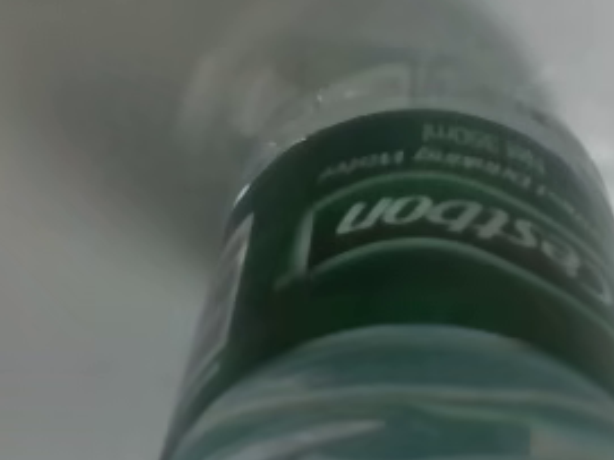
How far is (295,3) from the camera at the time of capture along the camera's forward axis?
0.702ft

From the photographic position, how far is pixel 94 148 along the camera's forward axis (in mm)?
220

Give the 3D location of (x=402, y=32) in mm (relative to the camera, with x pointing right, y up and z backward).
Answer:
(15, 31, -215)

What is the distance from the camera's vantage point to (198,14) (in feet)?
0.704

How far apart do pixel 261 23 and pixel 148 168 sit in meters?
0.030

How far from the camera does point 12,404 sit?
233 mm

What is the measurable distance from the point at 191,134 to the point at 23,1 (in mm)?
32

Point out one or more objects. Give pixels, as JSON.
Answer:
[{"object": "bottle", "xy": [422, 436]}]

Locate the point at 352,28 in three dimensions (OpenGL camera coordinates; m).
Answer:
(0.007, 0.031, -0.215)

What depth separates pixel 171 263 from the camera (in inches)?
8.90

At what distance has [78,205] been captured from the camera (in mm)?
223

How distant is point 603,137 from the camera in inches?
8.69

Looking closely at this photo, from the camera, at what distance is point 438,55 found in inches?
8.53

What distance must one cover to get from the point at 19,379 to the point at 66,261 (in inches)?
0.89
